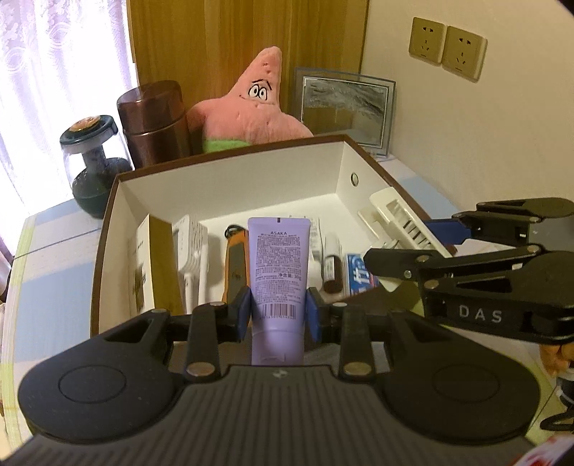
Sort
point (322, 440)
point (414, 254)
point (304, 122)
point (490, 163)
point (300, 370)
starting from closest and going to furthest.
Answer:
1. point (322, 440)
2. point (300, 370)
3. point (414, 254)
4. point (490, 163)
5. point (304, 122)

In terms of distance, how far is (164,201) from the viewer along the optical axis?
36.0 cm

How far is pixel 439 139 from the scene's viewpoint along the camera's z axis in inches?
17.65

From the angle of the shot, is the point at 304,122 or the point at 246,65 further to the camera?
the point at 304,122

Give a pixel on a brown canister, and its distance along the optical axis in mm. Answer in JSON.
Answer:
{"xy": [154, 118], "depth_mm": 346}

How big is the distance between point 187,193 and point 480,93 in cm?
51.6

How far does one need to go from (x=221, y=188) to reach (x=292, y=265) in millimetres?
253

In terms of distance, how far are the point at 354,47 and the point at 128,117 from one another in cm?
51.5

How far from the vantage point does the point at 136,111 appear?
327 millimetres

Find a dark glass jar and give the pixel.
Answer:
(92, 158)

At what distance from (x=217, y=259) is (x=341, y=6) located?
22.61 inches

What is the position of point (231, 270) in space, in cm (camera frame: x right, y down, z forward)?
(-5.5, 4.8, 29.7)

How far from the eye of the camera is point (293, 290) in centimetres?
14.9

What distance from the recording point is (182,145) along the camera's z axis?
0.408 metres

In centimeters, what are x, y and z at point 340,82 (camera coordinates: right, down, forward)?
(12.4, -30.4, 49.0)

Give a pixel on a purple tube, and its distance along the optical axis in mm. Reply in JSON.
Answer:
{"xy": [279, 265], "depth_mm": 158}

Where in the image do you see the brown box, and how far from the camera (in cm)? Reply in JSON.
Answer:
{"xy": [230, 163], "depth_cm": 35.7}

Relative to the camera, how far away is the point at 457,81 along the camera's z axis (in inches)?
13.99

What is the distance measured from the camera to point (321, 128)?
544mm

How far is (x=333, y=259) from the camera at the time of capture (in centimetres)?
34.2

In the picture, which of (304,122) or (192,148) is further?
(304,122)

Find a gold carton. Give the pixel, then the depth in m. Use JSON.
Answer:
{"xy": [156, 262], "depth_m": 0.267}

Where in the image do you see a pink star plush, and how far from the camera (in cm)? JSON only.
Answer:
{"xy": [258, 108], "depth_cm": 41.6}
